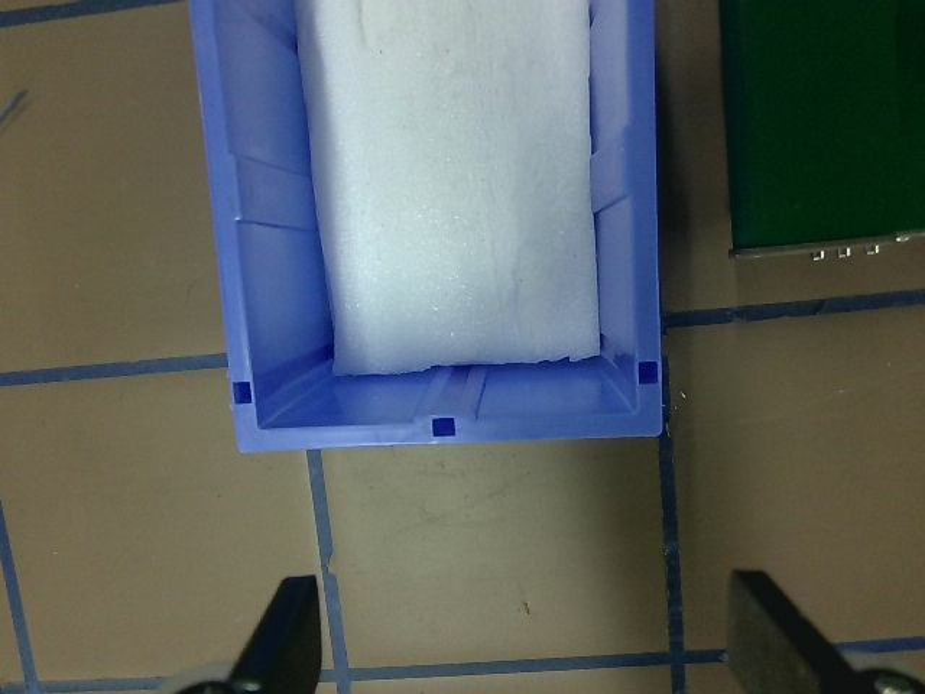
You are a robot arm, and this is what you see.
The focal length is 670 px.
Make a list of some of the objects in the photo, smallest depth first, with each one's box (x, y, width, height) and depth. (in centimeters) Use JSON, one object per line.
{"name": "green board", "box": [721, 0, 204, 249], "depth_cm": 34.7}
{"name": "blue plastic bin", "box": [191, 0, 471, 451], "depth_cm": 35.6}
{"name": "white foam sheet", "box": [296, 0, 304, 374], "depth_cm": 39.7}

